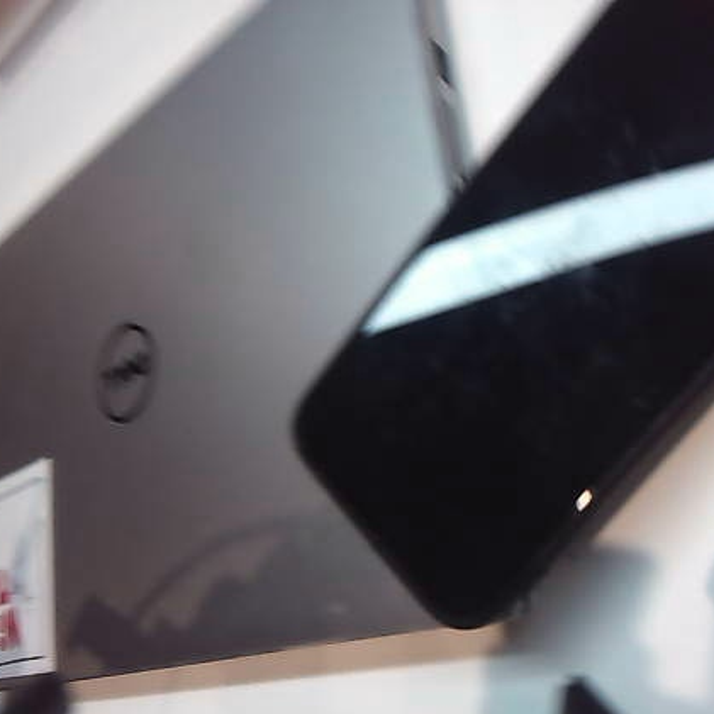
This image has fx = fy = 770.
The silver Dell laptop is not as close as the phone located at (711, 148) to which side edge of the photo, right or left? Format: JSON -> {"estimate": "right"}
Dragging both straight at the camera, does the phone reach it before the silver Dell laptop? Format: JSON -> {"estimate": "yes"}
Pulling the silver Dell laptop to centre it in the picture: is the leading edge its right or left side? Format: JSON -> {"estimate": "right"}
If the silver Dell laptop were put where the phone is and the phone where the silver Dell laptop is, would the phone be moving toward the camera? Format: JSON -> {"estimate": "no"}
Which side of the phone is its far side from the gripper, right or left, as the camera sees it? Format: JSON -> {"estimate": "right"}
